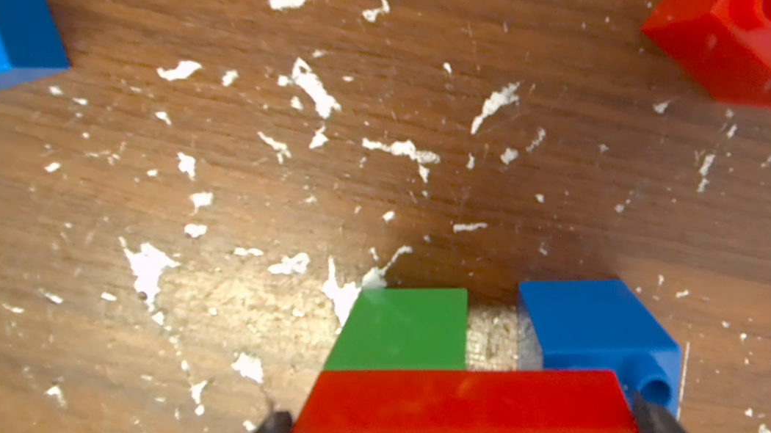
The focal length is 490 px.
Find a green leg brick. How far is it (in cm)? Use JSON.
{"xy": [406, 327], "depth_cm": 12.5}
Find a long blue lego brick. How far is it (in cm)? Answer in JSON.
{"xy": [587, 327], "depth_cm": 12.1}
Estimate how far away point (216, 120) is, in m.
0.136
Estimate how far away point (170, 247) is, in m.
0.141
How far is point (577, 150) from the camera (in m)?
0.141
